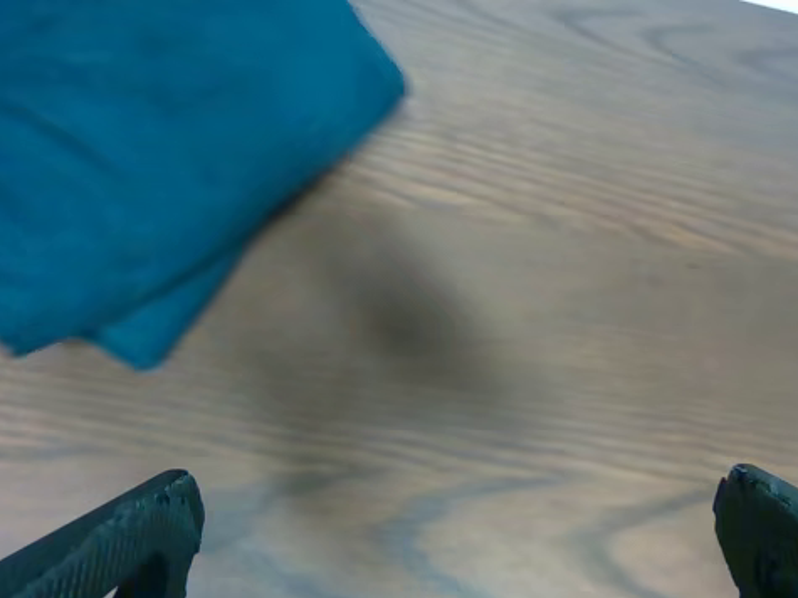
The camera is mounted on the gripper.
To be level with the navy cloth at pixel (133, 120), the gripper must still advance 8.5 inches.
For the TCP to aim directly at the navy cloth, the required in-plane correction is 6.5 inches to the left and 1.4 inches up.
